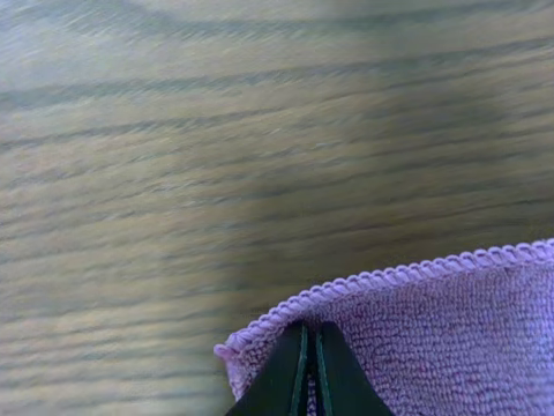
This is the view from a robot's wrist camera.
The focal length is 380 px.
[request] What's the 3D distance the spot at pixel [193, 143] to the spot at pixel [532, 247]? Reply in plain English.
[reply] roughly 3.9 in
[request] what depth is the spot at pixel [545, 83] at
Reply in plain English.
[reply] It's roughly 3.7 in from the lens.
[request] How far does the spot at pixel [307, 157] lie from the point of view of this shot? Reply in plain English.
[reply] Its depth is about 4.2 in.
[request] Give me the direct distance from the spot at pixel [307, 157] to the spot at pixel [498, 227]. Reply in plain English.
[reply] The distance is about 2.1 in.
